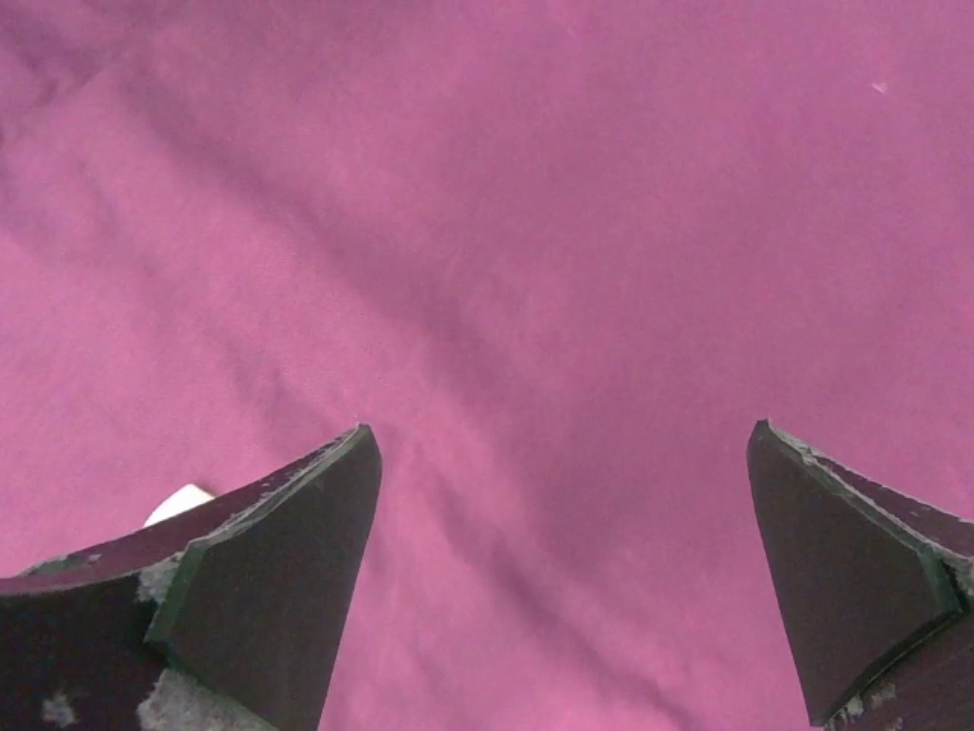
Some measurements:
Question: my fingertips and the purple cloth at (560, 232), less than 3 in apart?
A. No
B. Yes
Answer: A

